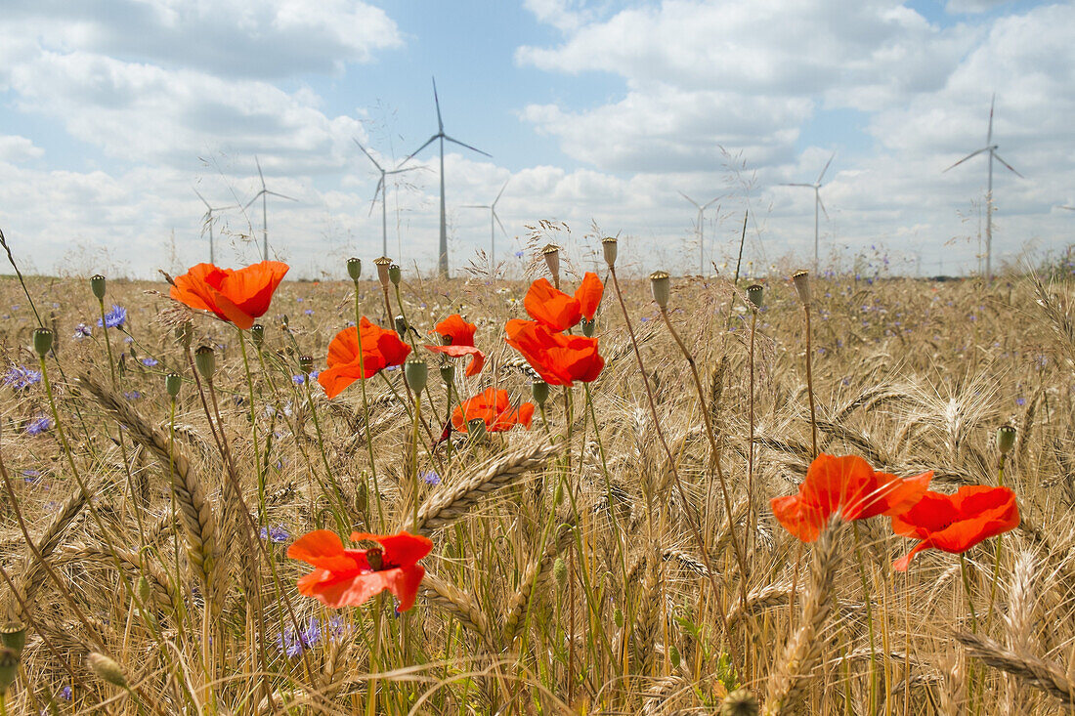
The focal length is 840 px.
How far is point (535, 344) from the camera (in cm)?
43.0
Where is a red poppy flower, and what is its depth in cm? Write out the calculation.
Pixel: (845, 493)
Edge pixels: (772, 506), (931, 479)
Apparent span = √((931 - 772)² + (506 - 479)²) = 161 px
Real span ≈ 7.5 cm
Depth = focal length × real span / apparent span = 840 × 7.5 / 161 = 39.1 cm
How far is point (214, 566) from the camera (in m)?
0.422
